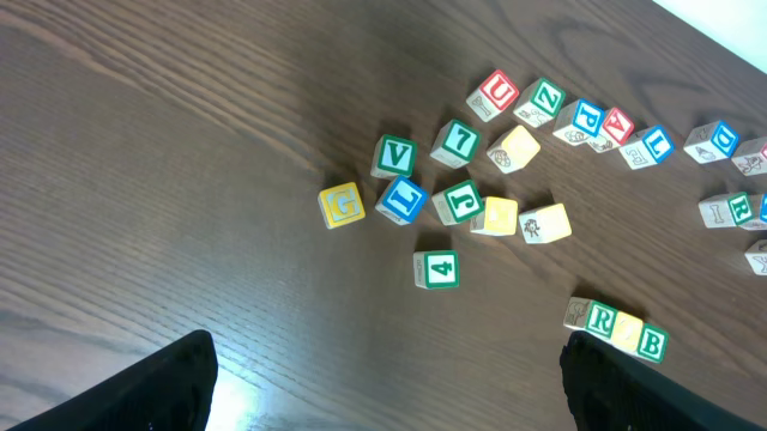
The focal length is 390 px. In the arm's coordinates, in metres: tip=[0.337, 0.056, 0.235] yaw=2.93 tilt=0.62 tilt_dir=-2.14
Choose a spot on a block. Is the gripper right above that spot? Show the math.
Block: pixel (515, 149)
Spot straight below the gripper: (315, 288)
Offset right in the picture ≈ 0.172 m
Offset up in the picture ≈ 0.125 m
Picture right, in the arm's axes = (cos(yaw), sin(yaw)) = (cos(2.93), sin(2.93)) = (-0.978, 0.210)
Picture up, in the arm's axes = (-sin(yaw), cos(yaw)) = (-0.210, -0.978)
Move = offset right * picture right + offset up * picture up = 0.172 * (-0.978, 0.210) + 0.125 * (-0.210, -0.978) = (-0.194, -0.086) m
Target = tip + move = (0.337, 0.056) + (-0.194, -0.086) = (0.143, -0.030) m
Length of the move = sqrt((-0.194)^2 + (-0.086)^2) = 0.212 m
Lined up (within 0.02 m)? 0.212 >= 0.02, so no
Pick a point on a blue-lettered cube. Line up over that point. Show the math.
Blue-lettered cube: pixel (400, 204)
Spot straight below the gripper: (315, 288)
Offset right in the picture ≈ 0.066 m
Offset up in the picture ≈ 0.070 m
Picture right, in the arm's axes = (cos(yaw), sin(yaw)) = (cos(2.93), sin(2.93)) = (-0.978, 0.210)
Picture up, in the arm's axes = (-sin(yaw), cos(yaw)) = (-0.210, -0.978)
Move = offset right * picture right + offset up * picture up = 0.066 * (-0.978, 0.210) + 0.070 * (-0.210, -0.978) = (-0.079, -0.055) m
Target = tip + move = (0.337, 0.056) + (-0.079, -0.055) = (0.258, 0.001) m
Length of the move = sqrt((-0.079)^2 + (-0.055)^2) = 0.096 m
Already lined up (within 0.02 m)? 0.096 >= 0.02, so no
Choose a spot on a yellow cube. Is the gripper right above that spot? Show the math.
Yellow cube: pixel (339, 199)
Spot straight below the gripper: (315, 288)
Offset right in the picture ≈ 0.015 m
Offset up in the picture ≈ 0.073 m
Picture right, in the arm's axes = (cos(yaw), sin(yaw)) = (cos(2.93), sin(2.93)) = (-0.978, 0.210)
Picture up, in the arm's axes = (-sin(yaw), cos(yaw)) = (-0.210, -0.978)
Move = offset right * picture right + offset up * picture up = 0.015 * (-0.978, 0.210) + 0.073 * (-0.210, -0.978) = (-0.030, -0.068) m
Target = tip + move = (0.337, 0.056) + (-0.030, -0.068) = (0.307, -0.012) m
Length of the move = sqrt((-0.030)^2 + (-0.068)^2) = 0.074 m
Lined up (within 0.02 m)? 0.074 >= 0.02, so no
